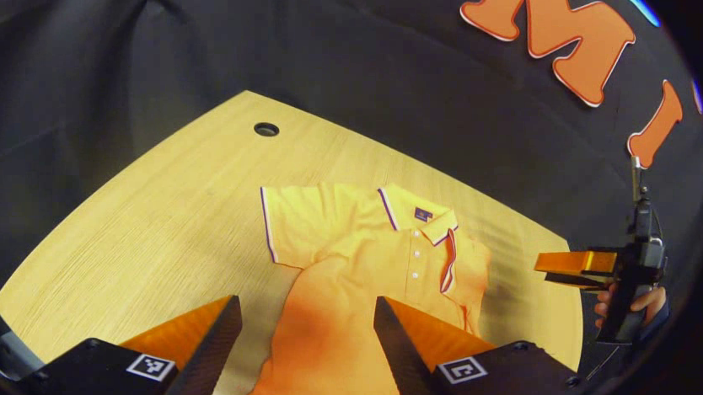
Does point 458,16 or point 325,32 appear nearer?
point 458,16

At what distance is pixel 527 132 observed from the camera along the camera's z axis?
526 millimetres

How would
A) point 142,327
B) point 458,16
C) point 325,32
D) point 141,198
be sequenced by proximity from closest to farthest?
point 142,327
point 141,198
point 458,16
point 325,32

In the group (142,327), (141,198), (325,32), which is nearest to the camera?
(142,327)

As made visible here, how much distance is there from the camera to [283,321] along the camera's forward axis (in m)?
0.270

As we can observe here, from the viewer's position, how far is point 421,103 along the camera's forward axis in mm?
571

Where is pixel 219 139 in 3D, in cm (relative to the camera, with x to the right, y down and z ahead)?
(-24.5, -12.5, 45.1)

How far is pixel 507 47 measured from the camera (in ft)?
1.366

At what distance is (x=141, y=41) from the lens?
0.409 meters

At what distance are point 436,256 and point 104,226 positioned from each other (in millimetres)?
503

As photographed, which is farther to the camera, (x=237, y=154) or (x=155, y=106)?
(x=155, y=106)

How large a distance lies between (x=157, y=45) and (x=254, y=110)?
0.346m

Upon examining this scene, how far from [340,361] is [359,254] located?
0.170 metres

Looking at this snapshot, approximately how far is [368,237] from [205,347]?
0.333m

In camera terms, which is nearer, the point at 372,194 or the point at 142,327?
the point at 142,327

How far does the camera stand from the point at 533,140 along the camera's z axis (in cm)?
52.8

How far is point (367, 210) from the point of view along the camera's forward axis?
17.69 inches

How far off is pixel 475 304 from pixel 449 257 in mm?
106

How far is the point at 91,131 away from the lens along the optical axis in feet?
1.454

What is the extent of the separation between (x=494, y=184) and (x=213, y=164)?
658 mm

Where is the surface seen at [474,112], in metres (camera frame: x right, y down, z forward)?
(0.289, -0.215, 0.549)

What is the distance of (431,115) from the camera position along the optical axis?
58.6cm

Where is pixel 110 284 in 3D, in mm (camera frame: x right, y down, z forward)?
(-270, 121, 202)
